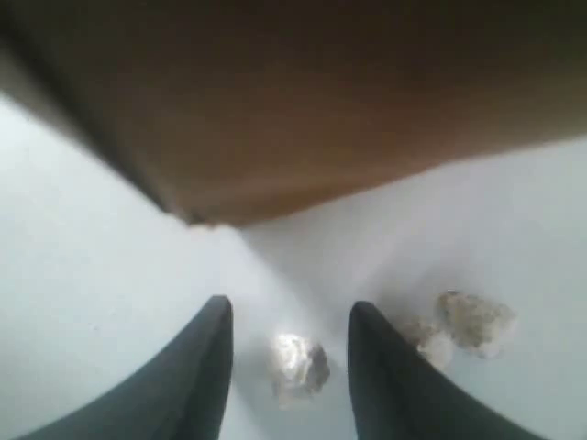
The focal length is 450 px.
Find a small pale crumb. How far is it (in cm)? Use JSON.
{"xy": [481, 323], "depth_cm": 12.9}
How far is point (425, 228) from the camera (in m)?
0.133
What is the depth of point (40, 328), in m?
0.118
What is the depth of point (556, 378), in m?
0.135
